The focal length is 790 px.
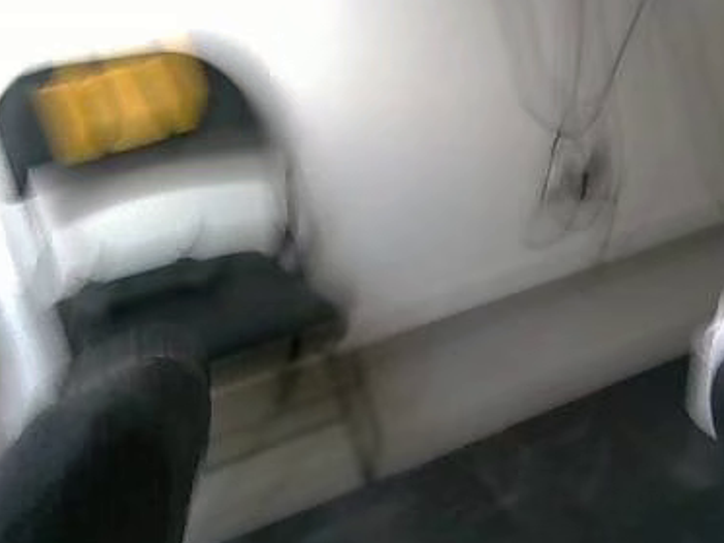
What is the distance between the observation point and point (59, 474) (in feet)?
0.228

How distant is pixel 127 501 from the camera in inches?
3.03

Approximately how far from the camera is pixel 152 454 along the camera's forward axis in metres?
0.082

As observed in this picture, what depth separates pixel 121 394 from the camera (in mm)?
82

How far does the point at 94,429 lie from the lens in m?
0.075

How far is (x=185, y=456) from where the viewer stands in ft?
0.296

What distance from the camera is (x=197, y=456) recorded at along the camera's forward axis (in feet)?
0.316
